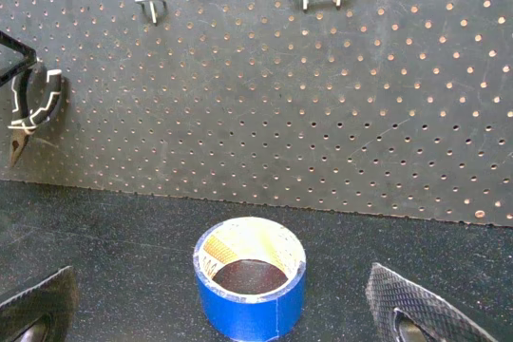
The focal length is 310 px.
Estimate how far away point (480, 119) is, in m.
0.291
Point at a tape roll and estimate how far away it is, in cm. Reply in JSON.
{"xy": [253, 317], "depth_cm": 22.3}
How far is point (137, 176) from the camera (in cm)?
42.5
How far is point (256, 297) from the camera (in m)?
0.218
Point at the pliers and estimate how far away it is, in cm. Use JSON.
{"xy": [27, 120], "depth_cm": 40.0}
